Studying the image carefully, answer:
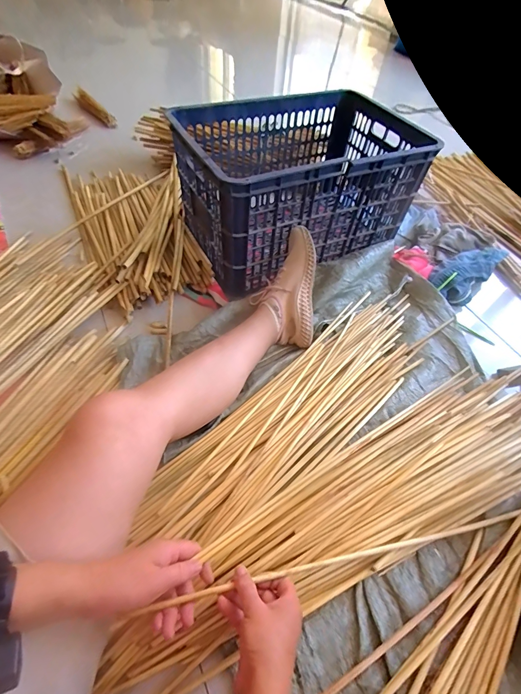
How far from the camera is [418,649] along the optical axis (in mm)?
426

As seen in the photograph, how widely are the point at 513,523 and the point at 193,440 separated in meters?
0.51

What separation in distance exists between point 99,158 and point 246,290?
2.972 feet

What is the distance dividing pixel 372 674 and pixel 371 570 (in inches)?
4.32

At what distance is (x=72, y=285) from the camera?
2.413 feet

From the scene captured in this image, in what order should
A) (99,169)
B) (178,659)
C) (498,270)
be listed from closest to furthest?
(178,659) < (498,270) < (99,169)

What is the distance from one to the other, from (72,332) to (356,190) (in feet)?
2.08

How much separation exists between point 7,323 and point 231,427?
48.3 cm

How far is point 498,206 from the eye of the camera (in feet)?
3.50

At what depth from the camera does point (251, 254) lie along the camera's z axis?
68.3 cm

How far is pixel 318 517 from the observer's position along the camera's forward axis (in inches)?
18.93

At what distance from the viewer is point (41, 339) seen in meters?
0.64

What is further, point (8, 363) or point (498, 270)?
point (498, 270)

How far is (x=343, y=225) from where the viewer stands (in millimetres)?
747

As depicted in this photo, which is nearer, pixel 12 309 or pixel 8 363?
pixel 8 363

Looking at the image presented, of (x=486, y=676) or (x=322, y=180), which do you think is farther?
(x=322, y=180)

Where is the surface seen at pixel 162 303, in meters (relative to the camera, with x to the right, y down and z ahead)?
(-0.219, -0.097, 0.754)

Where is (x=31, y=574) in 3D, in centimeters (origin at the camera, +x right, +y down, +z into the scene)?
(-21.5, 21.4, 31.7)

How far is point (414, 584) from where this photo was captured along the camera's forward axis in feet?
1.54

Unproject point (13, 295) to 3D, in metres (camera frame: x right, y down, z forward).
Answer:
(-0.514, -0.107, 0.704)

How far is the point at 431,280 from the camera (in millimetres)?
775

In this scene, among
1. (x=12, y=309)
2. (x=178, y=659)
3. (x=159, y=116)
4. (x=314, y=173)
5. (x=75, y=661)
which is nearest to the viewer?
(x=75, y=661)

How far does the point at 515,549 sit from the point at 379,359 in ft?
1.12
